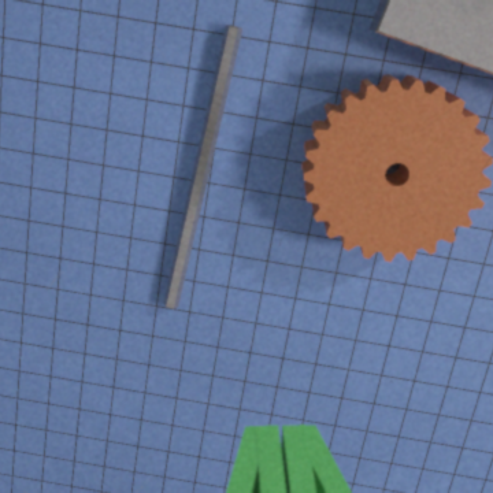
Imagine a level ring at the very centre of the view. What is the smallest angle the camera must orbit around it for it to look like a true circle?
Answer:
approximately 19°
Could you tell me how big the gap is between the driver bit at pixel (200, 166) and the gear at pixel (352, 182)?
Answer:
approximately 2.3 cm
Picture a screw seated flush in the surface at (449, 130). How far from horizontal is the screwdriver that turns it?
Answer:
approximately 90°
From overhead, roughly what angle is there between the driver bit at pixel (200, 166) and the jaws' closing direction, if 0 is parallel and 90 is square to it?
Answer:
approximately 76°
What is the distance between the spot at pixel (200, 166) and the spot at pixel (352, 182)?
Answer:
approximately 4.1 cm
